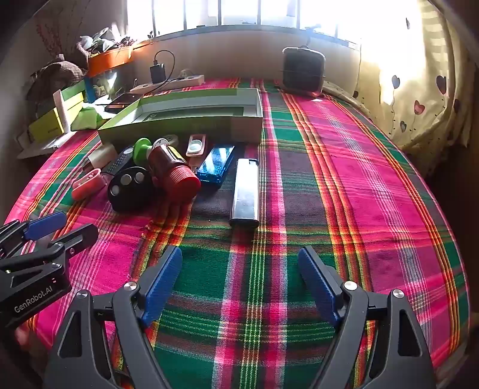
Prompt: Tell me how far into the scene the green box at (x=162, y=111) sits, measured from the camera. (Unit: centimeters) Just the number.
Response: 31.4

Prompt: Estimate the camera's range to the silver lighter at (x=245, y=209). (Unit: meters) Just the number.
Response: 0.137

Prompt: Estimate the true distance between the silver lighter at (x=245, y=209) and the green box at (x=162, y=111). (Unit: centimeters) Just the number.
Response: 30.1

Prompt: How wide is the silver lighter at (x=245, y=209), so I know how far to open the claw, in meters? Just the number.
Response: 0.020

